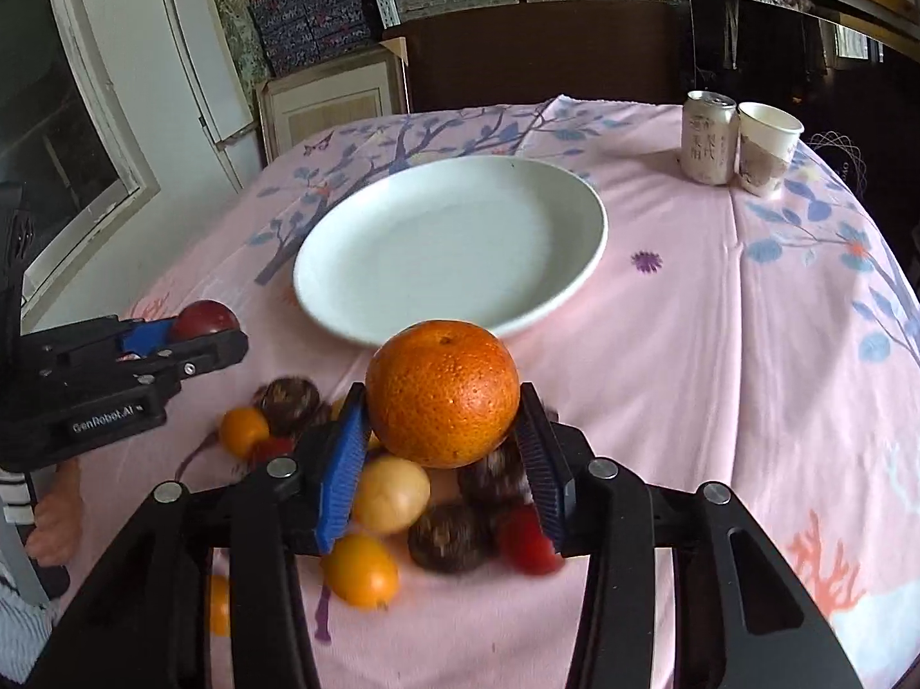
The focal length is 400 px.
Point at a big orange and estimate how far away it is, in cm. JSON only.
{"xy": [443, 384], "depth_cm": 10.1}
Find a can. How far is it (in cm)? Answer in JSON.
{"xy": [707, 114], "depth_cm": 29.4}
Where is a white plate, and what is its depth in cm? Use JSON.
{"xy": [490, 242], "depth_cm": 33.3}
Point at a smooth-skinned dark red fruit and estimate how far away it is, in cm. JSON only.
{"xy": [203, 317], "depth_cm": 17.7}
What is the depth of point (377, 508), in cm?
16.3
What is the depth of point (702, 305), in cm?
23.8
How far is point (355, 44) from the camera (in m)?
1.196
